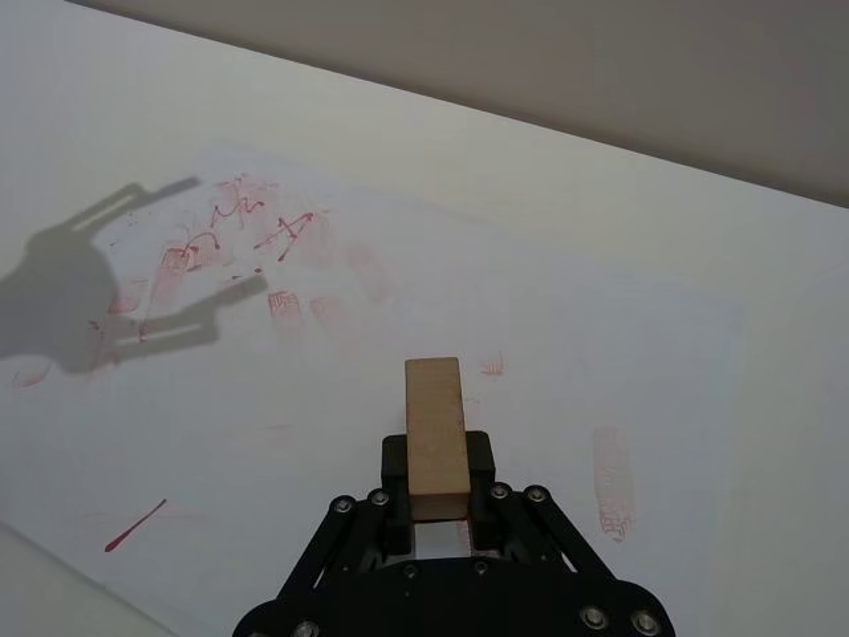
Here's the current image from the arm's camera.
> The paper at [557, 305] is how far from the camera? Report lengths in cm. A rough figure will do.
It's 22 centimetres away.
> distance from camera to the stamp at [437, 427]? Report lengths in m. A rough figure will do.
Depth: 0.16 metres.
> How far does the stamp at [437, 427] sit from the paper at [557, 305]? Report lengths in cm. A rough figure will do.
Just about 9 centimetres.
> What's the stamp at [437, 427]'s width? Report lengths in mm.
18 millimetres, roughly.
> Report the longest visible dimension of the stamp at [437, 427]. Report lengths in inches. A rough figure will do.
It comes to about 2 inches.
